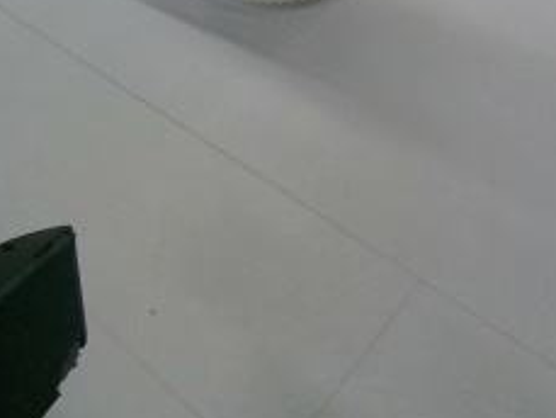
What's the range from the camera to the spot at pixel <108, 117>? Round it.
0.27 m
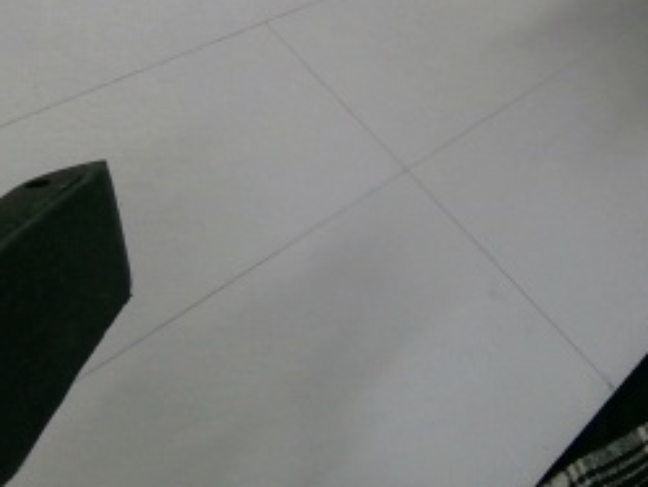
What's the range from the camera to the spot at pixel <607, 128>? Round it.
0.25 m
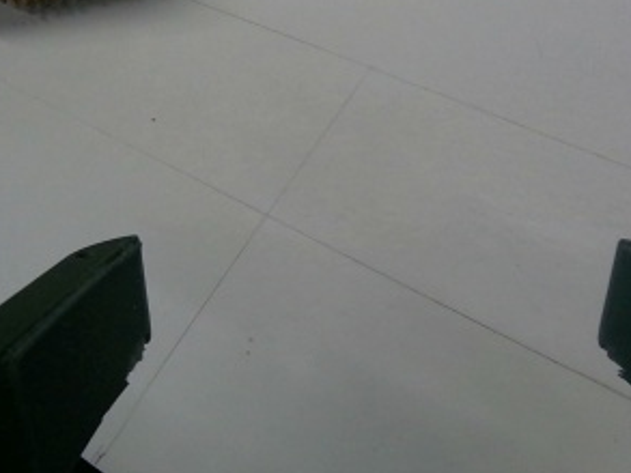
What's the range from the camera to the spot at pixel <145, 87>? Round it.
0.23 m
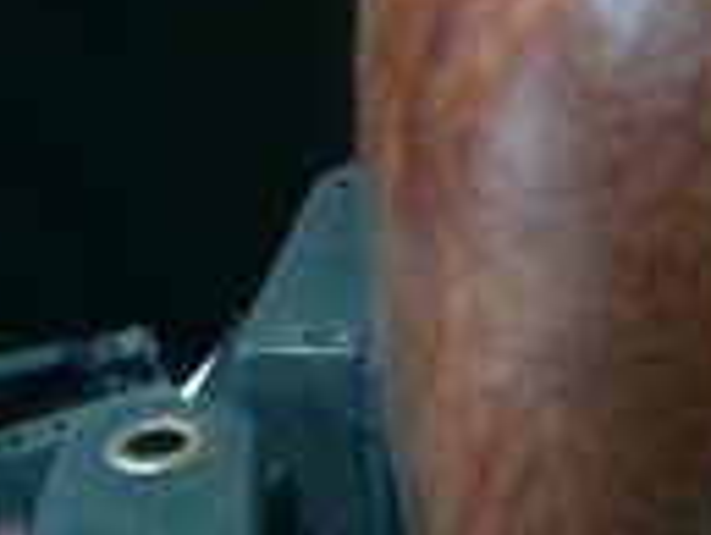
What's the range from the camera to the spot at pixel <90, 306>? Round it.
1.33 m
